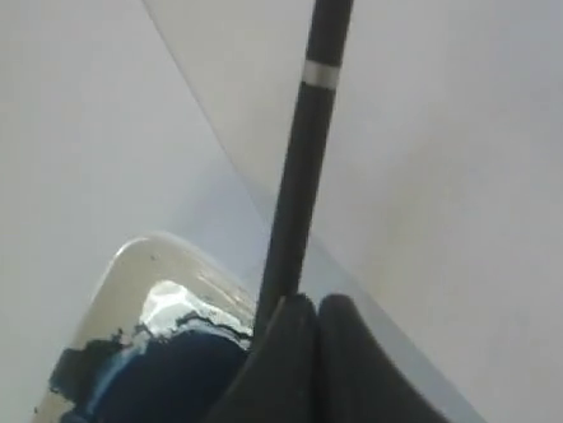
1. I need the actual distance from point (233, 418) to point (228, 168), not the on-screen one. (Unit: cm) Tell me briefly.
The distance of point (233, 418) from point (228, 168) is about 15.6 cm.
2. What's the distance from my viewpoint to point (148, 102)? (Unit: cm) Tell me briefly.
From the lens, point (148, 102) is about 25.3 cm away.
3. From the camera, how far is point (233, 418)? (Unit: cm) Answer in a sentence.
As far as I can tell, point (233, 418) is 8.0 cm from the camera.
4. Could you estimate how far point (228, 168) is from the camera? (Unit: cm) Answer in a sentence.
Relative to the camera, point (228, 168) sits at a depth of 23.0 cm.
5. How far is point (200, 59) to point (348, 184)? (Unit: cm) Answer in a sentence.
The actual distance between point (200, 59) and point (348, 184) is close to 7.8 cm.
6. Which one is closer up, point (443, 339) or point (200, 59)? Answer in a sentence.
In the depth comparison of point (443, 339) and point (200, 59), the closer one is point (443, 339).
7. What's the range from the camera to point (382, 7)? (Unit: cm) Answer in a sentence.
The distance from the camera to point (382, 7) comes out to 18.3 cm.
